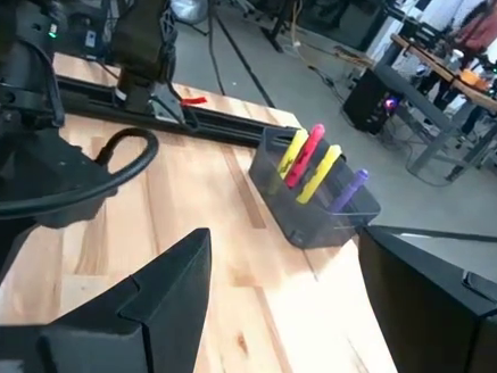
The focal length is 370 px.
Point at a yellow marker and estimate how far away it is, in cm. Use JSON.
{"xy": [301, 134], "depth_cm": 55.3}
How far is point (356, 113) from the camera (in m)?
3.640
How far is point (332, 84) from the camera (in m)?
4.425
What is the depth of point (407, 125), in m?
3.717
